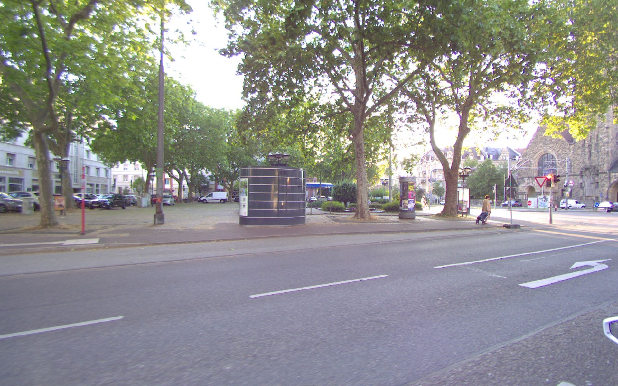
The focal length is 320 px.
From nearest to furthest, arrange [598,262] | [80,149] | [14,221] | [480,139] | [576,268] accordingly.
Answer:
[576,268], [598,262], [14,221], [480,139], [80,149]

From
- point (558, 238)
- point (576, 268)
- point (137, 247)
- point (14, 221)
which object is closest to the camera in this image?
point (576, 268)

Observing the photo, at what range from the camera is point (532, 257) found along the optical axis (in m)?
7.91

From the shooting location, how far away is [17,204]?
22.9 meters

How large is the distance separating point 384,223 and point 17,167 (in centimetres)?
5305

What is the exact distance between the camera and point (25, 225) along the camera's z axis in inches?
494

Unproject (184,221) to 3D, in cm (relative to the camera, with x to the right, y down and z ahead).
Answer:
(-627, 125, 1569)

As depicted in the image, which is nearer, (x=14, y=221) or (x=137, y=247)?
(x=137, y=247)

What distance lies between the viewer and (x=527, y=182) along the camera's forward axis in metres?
74.3

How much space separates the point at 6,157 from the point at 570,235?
60.0 meters

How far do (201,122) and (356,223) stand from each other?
34.7m

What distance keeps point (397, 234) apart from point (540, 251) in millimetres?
5222

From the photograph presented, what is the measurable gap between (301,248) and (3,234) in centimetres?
981

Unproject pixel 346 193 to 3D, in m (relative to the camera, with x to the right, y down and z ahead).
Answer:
(4.38, -0.20, 39.53)

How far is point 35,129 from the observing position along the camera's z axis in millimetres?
12379

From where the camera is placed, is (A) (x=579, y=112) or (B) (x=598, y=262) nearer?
(B) (x=598, y=262)

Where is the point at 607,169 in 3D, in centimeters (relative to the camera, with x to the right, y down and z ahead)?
(5580, -477, 5962)

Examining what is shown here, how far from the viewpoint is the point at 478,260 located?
7.57 metres

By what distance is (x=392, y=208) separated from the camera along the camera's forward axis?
27483 millimetres

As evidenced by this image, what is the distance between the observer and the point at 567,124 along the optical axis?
21.0 metres

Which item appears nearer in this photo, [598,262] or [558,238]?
[598,262]

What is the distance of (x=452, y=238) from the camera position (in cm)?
1232

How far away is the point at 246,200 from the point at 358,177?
8.06 m
